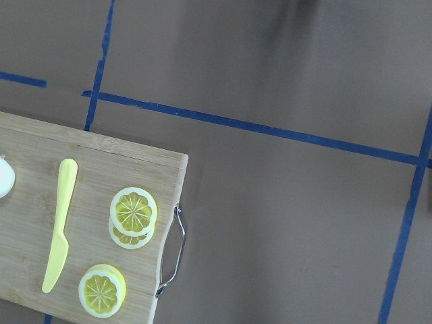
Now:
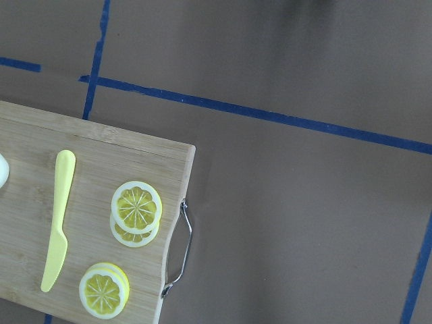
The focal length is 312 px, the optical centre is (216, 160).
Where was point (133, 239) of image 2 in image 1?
[130, 242]
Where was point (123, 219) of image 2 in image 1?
[121, 223]
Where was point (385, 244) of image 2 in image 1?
[362, 245]
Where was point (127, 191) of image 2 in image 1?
[125, 196]
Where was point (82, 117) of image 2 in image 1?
[83, 128]
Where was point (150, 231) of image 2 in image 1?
[145, 234]
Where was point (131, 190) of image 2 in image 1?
[129, 196]
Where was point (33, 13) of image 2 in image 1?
[40, 34]
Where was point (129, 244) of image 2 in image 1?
[127, 246]
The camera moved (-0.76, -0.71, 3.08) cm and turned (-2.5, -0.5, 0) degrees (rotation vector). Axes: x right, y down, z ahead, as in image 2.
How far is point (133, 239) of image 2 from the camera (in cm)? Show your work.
Match in image 1: (130, 242)
Lens distortion: small
Corrected for the turn = (130, 242) rotated by (2.5, 0.5, 0) degrees = (134, 227)
Parallax in y = 227 - 239 = -12 px
Pixels from centre = 227 - 160 = 67 px
Depth = (focal length * move down - pixels from centre * move ahead) / parallax = (312 * (-0.71) - 67 * 3.08) / (-12) = (-221.52 - 206.36) / (-12) = -427.88 / (-12) = 35.7 cm
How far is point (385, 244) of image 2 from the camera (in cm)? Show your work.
Match in image 1: (362, 245)
Lens distortion: small
Corrected for the turn = (362, 245) rotated by (2.5, 0.5, 0) degrees = (364, 231)
Parallax in x = 364 - 385 = -21 px
Pixels from centre = 364 - 216 = 148 px
Depth = (focal length * move right - pixels from centre * move ahead) / parallax = (312 * (-0.76) - 148 * 3.08) / (-21) = (-237.12 - 455.84) / (-21) = -692.96 / (-21) = 33.0 cm
